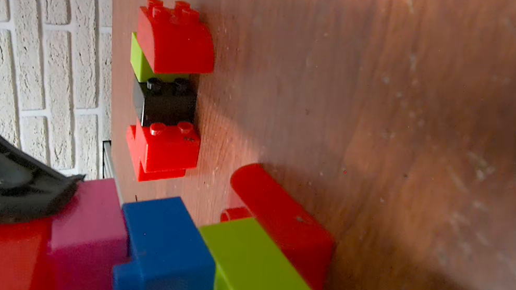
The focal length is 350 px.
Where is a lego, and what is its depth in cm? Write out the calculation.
Pixel: (165, 279)
Endpoints: (113, 287), (212, 284)
Size in the image = √((212 − 113)² + (287 − 284)²) = 99 px
Actual size ≈ 2.5 cm
Depth = focal length × actual size / size in the image = 350 × 2.5 / 99 = 8.8 cm
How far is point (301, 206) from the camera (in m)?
0.115
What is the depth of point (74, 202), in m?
0.116
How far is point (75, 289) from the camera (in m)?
0.099
